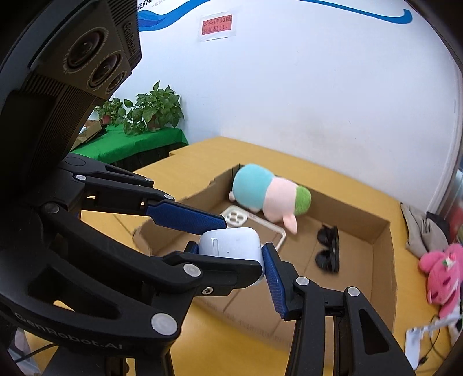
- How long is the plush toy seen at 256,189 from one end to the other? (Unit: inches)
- Around 6.9 in.
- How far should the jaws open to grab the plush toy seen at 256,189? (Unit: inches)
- Around 3.3 in.
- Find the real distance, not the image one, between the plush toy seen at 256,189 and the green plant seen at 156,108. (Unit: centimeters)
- Around 97.8 cm.
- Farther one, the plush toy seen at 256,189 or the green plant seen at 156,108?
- The green plant.
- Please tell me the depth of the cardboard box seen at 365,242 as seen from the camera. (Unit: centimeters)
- Around 35.7 cm.
